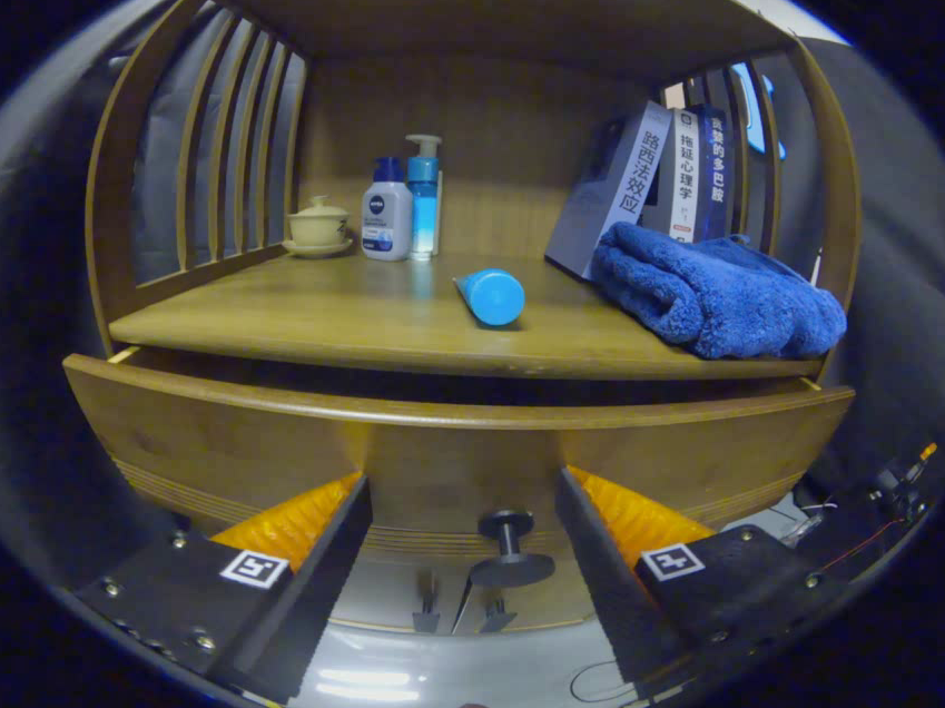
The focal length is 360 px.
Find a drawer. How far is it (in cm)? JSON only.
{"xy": [458, 444], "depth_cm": 13.7}
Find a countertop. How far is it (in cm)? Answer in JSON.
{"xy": [368, 326], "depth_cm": 20.0}
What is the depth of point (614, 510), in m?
0.105
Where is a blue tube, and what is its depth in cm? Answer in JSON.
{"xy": [491, 296], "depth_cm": 20.5}
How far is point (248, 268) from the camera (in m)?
0.342
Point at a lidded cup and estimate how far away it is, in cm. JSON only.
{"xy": [318, 224], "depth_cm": 38.3}
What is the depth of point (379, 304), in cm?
24.3
